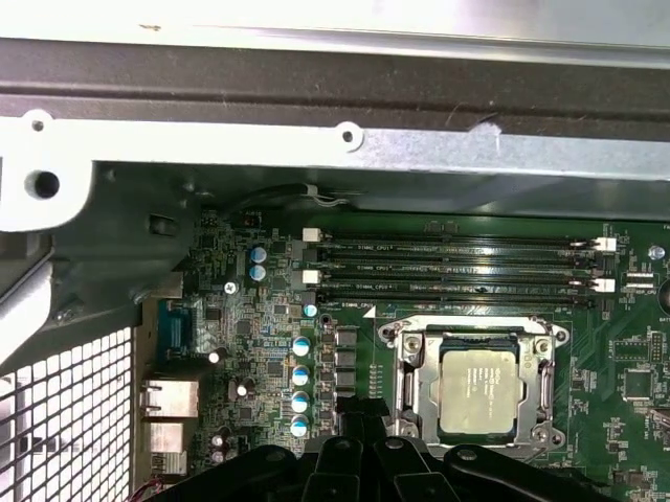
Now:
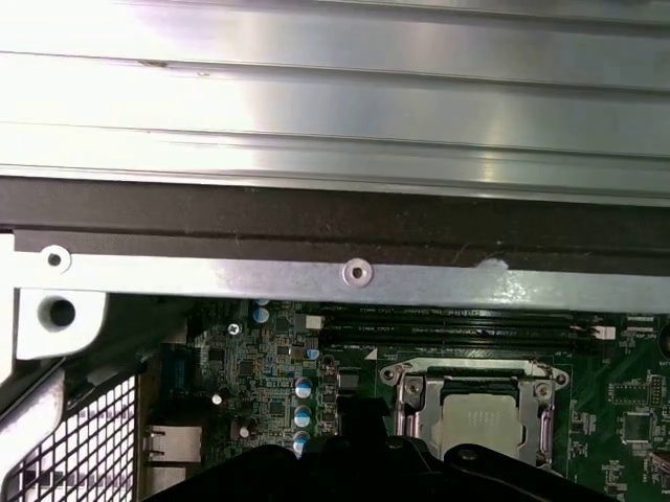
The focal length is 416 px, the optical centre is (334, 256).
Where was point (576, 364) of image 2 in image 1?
[576, 321]
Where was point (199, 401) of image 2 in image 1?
[196, 360]
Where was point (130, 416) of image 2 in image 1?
[126, 368]
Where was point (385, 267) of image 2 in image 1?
[376, 131]
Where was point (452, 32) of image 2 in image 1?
out of view
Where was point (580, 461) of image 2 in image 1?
[581, 419]
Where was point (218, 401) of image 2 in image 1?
[215, 359]
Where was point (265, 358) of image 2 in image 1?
[262, 317]
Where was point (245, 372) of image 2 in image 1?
[242, 332]
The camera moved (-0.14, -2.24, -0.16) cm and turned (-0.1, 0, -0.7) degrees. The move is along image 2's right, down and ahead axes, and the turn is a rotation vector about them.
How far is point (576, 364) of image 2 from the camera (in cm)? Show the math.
Match in image 1: (576, 321)
Lens distortion: small
Corrected for the turn = (576, 321) rotated by (0.1, 0, 0.7) degrees = (575, 323)
Disparity in y = 323 - 364 = -41 px
Pixels from centre = 323 - 256 = 67 px
Depth = (focal length * move down - pixels from centre * move ahead) / disparity = (416 * (-2.24) - 67 * (-0.16)) / (-41) = (-931.84 - (-10.72)) / (-41) = -921.12 / (-41) = 22.5 cm
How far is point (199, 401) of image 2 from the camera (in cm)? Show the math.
Match in image 1: (196, 360)
Lens distortion: small
Corrected for the turn = (196, 360) rotated by (0.1, 0, 0.7) degrees = (195, 358)
Disparity in y = 358 - 401 = -43 px
Pixels from centre = 358 - 256 = 102 px
Depth = (focal length * move down - pixels from centre * move ahead) / disparity = (416 * (-2.24) - 102 * (-0.16)) / (-43) = (-931.84 - (-16.32)) / (-43) = -915.52 / (-43) = 21.3 cm
